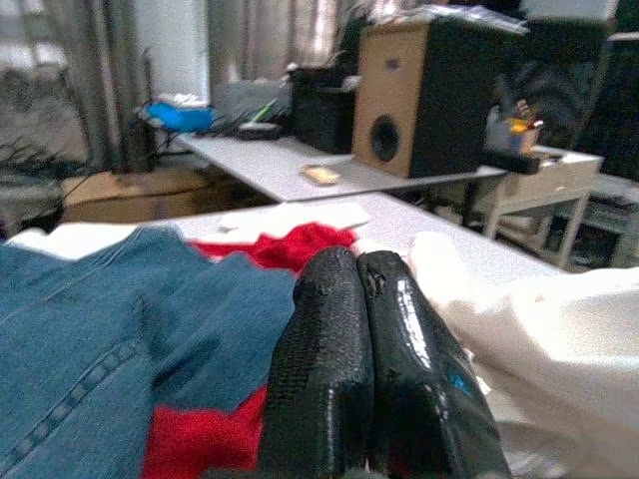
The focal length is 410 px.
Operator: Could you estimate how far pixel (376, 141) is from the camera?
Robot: The camera is 101.6 centimetres from pixel (376, 141).
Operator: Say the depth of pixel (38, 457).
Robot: Somewhere near 14.5 centimetres.
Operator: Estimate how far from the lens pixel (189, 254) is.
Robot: Approximately 36.1 centimetres.
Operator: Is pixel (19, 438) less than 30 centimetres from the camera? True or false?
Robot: True.
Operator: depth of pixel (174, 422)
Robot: That's 17.1 centimetres.
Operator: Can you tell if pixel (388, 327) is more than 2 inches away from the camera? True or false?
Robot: True.
